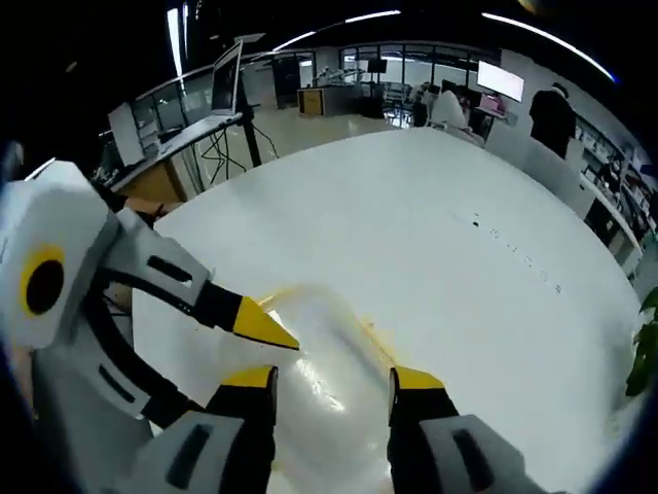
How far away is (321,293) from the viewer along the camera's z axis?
0.26 metres

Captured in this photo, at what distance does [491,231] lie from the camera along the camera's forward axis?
1.007 feet

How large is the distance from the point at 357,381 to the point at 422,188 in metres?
0.37

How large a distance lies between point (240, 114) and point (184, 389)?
0.64 m

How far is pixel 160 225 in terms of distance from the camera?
40.1 centimetres

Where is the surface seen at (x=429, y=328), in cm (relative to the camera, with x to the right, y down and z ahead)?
(10.9, 7.2, 21.6)

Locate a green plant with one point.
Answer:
(648, 345)

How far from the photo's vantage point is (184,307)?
0.09m

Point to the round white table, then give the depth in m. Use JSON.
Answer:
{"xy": [433, 226], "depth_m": 0.319}

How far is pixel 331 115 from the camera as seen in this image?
3.77 m

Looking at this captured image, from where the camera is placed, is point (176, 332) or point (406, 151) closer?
point (176, 332)

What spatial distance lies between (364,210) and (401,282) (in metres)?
0.15

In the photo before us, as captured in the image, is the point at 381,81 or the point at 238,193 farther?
the point at 381,81

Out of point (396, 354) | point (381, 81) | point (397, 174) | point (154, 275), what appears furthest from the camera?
point (381, 81)

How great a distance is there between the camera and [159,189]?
1226mm

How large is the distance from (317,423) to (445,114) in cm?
242.2

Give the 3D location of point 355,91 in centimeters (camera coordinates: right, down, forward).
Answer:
(52.0, -374.4, 358.1)

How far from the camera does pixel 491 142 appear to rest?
616 mm

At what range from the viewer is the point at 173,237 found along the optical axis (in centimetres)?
36.2
